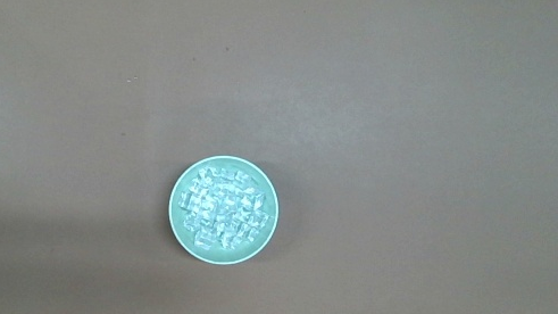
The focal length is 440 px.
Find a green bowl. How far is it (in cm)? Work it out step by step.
Location: (216, 255)
Opposite edges: (169, 210), (277, 210)
Apparent size = 277 - 169 = 108 px
Actual size: about 13.6 cm
Distance from the camera = focal length * actual size / apparent size = 440 * 13.6 / 108 = 55.4 cm
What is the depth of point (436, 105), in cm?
57.8
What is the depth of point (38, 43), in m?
0.58
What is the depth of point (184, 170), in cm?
59.3
